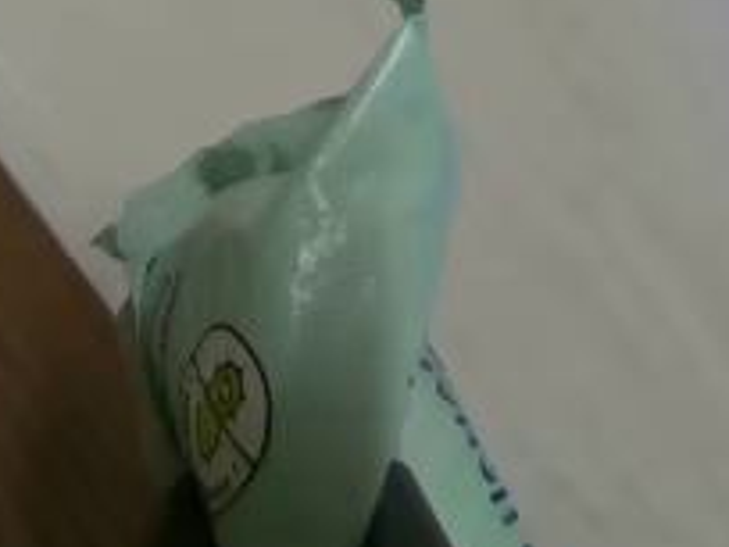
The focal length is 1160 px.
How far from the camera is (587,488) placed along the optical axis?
0.23 m

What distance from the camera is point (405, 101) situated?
0.09 metres

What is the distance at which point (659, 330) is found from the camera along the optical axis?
21.0cm

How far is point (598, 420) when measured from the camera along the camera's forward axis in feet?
0.72

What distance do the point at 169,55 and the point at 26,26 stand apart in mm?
32

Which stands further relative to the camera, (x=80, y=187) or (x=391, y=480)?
(x=80, y=187)

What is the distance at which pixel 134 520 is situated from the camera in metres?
0.23

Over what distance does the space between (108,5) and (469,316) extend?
0.300 feet

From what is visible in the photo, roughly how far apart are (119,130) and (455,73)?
7.0cm

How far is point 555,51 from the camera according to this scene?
7.80 inches

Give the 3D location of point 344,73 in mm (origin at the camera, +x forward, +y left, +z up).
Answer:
(210, 4, 37)

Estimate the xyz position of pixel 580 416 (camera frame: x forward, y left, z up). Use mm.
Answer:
(220, -39, -26)

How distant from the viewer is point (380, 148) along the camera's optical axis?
3.48 inches

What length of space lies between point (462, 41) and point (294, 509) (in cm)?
13.5

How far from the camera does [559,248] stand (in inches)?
8.27
